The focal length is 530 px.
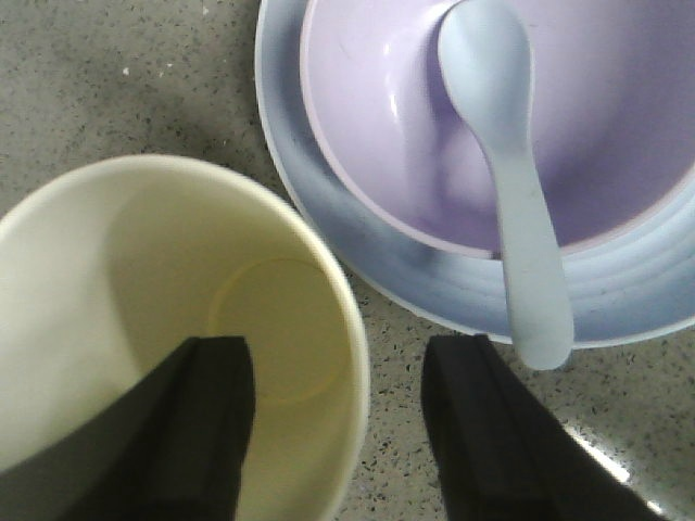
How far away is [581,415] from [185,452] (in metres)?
0.198

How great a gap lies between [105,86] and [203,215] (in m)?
0.148

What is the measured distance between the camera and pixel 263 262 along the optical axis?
22.4 cm

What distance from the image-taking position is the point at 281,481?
13.5 cm

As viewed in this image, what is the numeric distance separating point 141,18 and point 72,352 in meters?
0.182

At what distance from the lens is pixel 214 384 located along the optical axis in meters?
0.091

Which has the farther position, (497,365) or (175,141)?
(175,141)

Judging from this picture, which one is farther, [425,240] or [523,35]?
[523,35]

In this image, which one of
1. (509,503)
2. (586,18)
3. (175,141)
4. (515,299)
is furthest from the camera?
(175,141)

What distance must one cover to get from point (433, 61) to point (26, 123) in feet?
0.653

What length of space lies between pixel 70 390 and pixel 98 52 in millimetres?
185

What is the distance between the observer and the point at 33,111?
0.268m

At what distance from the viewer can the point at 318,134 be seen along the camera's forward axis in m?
0.184

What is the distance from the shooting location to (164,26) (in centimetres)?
26.1

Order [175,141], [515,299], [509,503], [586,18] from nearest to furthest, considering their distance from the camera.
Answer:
[509,503] < [515,299] < [586,18] < [175,141]

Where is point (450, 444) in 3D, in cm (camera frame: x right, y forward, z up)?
(1.9, 9.0, -3.4)

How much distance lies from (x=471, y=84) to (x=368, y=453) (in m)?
0.161

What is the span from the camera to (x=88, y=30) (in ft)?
0.877

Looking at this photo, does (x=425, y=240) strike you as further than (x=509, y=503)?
Yes

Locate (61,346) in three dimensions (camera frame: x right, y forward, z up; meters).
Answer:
(-0.073, 0.144, -0.029)

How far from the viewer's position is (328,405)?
16.4 cm

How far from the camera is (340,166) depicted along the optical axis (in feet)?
0.598

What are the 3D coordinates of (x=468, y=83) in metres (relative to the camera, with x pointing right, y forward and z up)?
(0.054, 0.221, 0.064)
